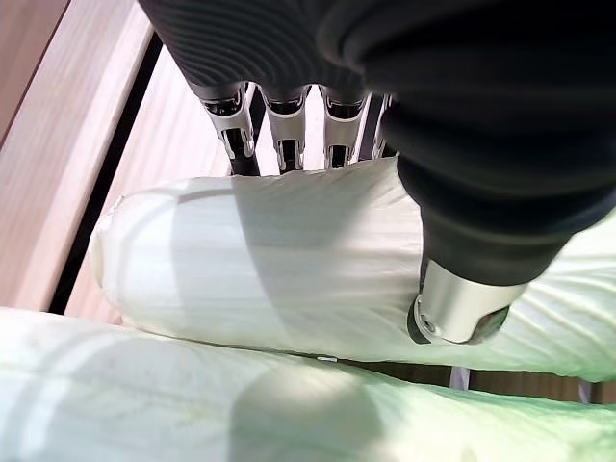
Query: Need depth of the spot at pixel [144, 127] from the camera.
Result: Approx. 18.1 cm.
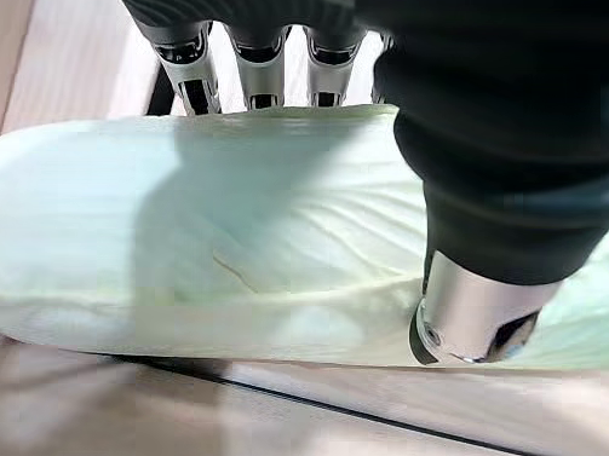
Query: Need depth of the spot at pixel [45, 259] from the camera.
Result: Approx. 10.4 cm.
